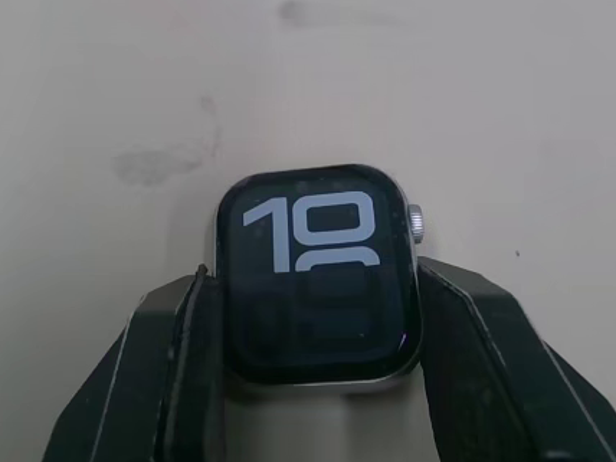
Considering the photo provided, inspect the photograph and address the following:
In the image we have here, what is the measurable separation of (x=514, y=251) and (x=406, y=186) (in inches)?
0.93

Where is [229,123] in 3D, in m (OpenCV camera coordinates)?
(-0.017, -0.023, 0.120)

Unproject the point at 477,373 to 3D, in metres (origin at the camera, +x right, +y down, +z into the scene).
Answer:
(0.021, 0.018, 0.072)

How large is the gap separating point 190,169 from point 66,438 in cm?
6.8

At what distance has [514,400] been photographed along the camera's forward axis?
6.5cm

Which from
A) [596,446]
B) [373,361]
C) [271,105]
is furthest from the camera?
[271,105]

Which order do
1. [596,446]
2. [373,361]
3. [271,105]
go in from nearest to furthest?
[596,446] → [373,361] → [271,105]

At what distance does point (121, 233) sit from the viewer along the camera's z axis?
0.368 ft

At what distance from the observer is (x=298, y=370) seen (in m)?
0.090

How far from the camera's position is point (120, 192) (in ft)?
0.376

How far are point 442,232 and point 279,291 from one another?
0.038 metres

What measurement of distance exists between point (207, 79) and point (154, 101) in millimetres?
13

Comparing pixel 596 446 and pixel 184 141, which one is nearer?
pixel 596 446

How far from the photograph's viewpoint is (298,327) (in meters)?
0.091

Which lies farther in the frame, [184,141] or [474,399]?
[184,141]

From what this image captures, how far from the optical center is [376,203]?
10.0cm

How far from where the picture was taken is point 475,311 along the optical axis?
76 mm

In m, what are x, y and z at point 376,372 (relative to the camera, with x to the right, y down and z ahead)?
(0.010, 0.022, 0.089)

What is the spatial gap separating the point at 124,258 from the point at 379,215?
5.1cm

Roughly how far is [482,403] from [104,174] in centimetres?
8.5

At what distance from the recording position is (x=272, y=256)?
0.095m

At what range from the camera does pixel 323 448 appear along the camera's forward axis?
0.098 metres

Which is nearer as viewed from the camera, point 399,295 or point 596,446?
point 596,446
